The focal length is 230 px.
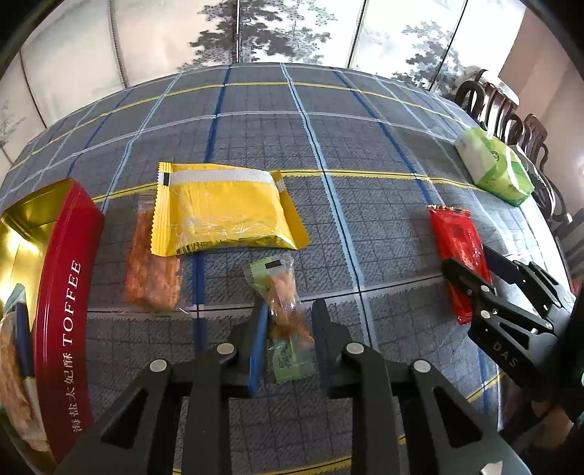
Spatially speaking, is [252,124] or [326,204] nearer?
[326,204]

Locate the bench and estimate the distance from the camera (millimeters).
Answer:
(383, 218), 172 millimeters

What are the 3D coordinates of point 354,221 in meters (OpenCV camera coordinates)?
(0.048, -0.020, 0.167)

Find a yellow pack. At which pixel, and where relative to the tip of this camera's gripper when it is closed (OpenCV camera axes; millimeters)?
(222, 211), offset (-42, -57, 2)

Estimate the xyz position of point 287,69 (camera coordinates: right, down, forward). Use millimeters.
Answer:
(-6, -333, 322)

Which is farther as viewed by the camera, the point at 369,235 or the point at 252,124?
the point at 252,124

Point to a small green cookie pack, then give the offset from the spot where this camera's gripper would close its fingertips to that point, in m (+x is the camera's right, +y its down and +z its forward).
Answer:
[282,310], offset (-0.004, -0.003, -0.017)

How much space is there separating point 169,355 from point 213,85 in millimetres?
358

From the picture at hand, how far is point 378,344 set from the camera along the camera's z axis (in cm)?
12.5

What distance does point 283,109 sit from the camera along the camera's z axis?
0.777ft

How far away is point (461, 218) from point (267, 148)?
19.6 cm

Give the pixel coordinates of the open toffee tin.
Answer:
(62, 299)

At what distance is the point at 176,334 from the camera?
0.115 m

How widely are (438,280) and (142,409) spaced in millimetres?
196

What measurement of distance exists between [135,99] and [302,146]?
32.0 cm

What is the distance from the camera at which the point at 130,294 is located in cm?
10.5

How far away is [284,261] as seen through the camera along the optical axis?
13.9 centimetres

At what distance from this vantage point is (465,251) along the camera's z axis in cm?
14.9

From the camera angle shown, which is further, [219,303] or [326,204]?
[326,204]

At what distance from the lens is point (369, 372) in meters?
0.062

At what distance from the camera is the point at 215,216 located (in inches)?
5.09
